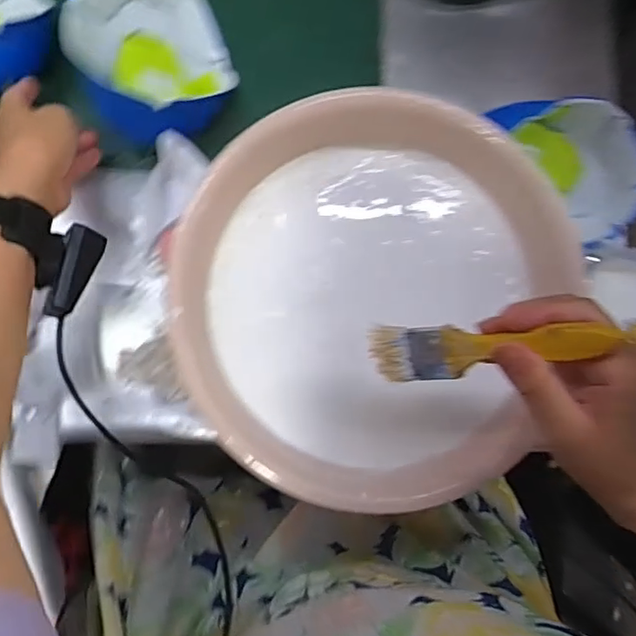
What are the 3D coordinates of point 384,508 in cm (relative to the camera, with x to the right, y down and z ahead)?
(4.7, 13.4, 39.7)

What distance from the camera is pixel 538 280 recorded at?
0.450m

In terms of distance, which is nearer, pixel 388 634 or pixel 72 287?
pixel 388 634

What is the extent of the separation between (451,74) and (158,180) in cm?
31.9

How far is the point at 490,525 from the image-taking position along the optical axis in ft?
1.732

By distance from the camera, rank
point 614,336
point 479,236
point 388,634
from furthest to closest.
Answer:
point 479,236 > point 388,634 > point 614,336

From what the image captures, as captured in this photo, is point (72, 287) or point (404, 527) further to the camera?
point (404, 527)

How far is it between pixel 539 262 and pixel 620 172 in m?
0.151

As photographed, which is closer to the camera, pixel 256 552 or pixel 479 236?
pixel 479 236

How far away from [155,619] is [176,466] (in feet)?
0.458

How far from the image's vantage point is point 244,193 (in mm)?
446

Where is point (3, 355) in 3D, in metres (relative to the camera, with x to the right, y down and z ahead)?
(-0.190, 0.023, 0.340)

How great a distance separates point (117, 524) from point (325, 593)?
259mm

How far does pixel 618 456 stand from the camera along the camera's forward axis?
0.305 metres

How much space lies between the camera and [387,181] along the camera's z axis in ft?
1.535

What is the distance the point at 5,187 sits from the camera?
0.380 metres

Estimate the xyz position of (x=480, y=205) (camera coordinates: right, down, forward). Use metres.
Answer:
(0.135, -0.093, 0.464)

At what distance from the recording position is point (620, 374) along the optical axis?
299 millimetres

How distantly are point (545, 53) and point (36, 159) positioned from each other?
51.4cm

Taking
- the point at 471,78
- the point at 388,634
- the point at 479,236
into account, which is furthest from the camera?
the point at 471,78

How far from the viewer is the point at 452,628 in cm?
32.0

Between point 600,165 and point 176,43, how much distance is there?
43.7 centimetres

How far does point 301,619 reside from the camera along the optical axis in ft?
1.267
